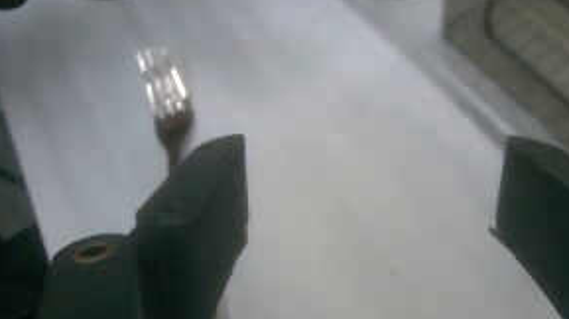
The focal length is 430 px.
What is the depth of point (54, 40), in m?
0.29
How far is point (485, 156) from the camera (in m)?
0.21
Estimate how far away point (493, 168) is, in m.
0.20
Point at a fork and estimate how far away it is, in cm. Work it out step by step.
Position in the image: (170, 105)
Endpoints: (153, 111), (189, 102)
Apparent span = √((189 - 153)² + (111 - 102)²) = 37 px
Physical span ≈ 2.2 cm
Depth = focal length · physical span / apparent span = 430 · 2.2 / 37 = 25.6 cm
